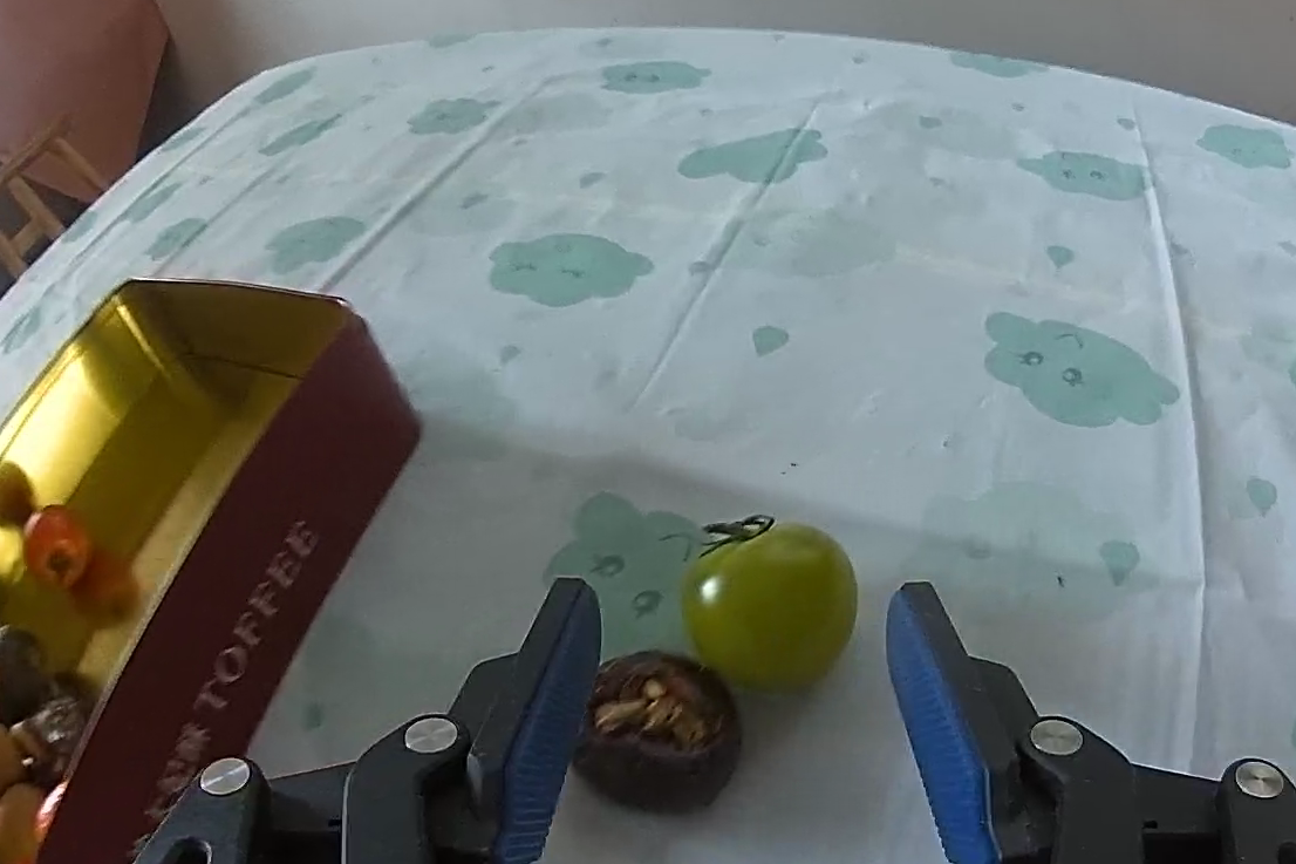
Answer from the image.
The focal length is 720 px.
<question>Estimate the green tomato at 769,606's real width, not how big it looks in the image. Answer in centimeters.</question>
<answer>3.6cm</answer>
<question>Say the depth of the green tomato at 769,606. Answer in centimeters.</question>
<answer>13.6cm</answer>
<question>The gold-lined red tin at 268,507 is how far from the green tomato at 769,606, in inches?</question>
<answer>4.9in</answer>
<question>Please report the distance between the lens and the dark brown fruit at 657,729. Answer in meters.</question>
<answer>0.129m</answer>
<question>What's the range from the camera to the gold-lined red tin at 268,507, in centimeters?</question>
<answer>15.2cm</answer>
